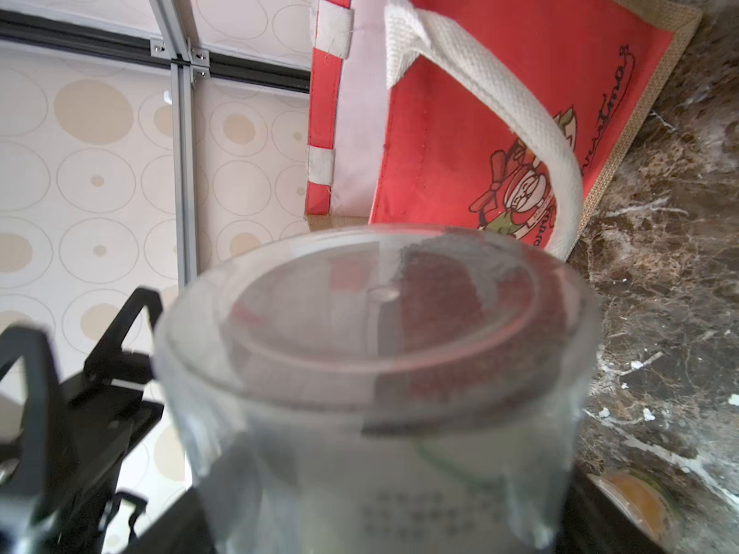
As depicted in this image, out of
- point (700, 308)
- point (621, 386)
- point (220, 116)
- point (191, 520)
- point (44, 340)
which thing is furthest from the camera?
point (220, 116)

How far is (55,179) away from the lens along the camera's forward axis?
0.55 m

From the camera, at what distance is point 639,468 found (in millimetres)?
258

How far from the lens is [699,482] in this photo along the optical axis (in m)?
0.22

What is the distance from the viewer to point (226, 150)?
0.63 meters

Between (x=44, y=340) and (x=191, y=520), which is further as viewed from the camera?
(x=44, y=340)

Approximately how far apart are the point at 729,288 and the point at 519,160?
0.561 feet

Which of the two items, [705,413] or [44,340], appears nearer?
[44,340]

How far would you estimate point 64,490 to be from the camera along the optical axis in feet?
0.56

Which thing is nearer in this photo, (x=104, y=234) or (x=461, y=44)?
(x=461, y=44)

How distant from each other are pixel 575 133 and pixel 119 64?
0.73 metres

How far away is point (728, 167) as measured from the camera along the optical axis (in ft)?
0.64

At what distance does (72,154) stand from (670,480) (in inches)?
34.52

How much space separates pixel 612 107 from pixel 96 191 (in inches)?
28.89

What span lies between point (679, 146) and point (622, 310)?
0.429 ft

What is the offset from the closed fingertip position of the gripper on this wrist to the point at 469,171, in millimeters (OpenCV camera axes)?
(58, -114, 102)

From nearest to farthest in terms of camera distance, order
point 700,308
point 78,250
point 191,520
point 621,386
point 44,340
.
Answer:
point 191,520 < point 44,340 < point 700,308 < point 621,386 < point 78,250

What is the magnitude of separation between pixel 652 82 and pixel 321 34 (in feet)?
0.96

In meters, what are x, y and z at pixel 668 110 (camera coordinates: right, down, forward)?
(0.236, -0.122, 0.225)

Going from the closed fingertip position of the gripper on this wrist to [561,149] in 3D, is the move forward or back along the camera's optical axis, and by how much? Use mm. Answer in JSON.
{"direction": "forward", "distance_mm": 63}

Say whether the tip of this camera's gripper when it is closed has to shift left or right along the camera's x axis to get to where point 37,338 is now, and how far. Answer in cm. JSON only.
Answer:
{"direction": "left", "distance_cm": 17.1}

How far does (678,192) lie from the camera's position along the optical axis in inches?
8.74

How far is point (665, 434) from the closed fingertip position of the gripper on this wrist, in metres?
0.29

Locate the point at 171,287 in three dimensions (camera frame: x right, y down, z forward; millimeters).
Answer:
(-356, 18, 591)

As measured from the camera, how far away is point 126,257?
1.878 feet

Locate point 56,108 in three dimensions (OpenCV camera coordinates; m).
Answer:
(-0.513, -0.258, 0.549)

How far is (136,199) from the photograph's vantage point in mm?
580
